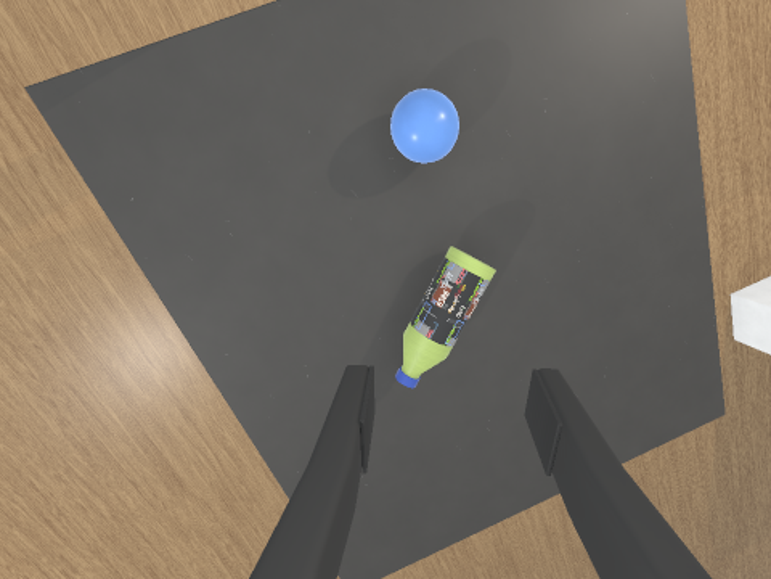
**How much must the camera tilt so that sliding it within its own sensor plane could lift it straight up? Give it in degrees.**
Roughly 72 degrees

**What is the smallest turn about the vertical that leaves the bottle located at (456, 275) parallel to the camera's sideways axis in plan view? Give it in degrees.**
Roughly 63 degrees

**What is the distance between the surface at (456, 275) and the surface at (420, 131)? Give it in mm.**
Roughly 162mm

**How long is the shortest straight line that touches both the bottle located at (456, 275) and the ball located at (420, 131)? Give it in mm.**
Roughly 100mm

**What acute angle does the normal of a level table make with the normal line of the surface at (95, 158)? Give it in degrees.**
Roughly 0 degrees

